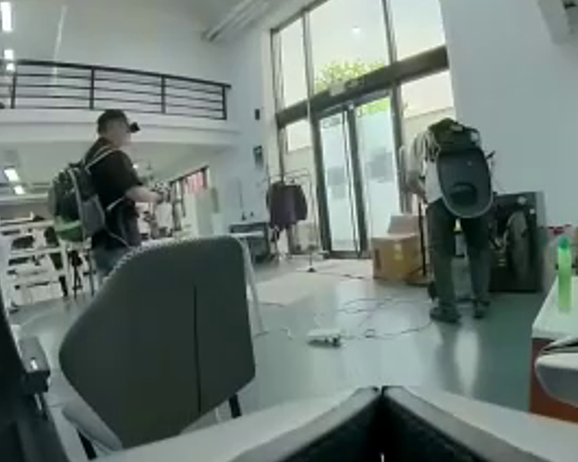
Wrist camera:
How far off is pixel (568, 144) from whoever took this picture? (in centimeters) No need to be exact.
240 centimeters.
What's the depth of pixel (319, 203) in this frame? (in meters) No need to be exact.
5.13 meters.
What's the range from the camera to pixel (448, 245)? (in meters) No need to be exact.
2.01 meters.
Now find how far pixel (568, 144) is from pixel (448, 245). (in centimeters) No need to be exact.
192 centimeters.
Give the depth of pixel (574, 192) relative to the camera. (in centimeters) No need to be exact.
241 centimeters.
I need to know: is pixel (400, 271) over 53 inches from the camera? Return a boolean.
True
